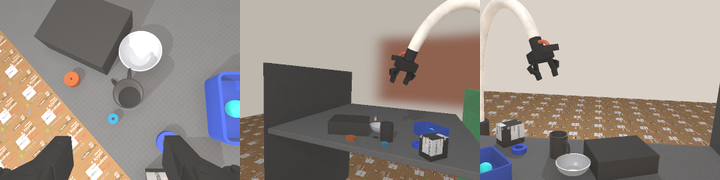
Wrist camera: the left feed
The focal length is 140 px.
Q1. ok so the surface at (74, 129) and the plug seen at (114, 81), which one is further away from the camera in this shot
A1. surface at (74, 129)

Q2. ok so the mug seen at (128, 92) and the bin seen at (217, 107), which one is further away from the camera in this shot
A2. mug

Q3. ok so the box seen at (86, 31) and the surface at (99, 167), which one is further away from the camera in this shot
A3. surface at (99, 167)

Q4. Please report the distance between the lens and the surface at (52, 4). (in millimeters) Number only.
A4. 480

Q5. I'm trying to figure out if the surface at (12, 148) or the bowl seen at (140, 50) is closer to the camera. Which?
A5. bowl seen at (140, 50)

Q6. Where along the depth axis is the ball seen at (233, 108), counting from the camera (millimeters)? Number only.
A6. 322

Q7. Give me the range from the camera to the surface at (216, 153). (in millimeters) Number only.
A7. 344

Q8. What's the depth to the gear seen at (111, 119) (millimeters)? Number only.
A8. 372

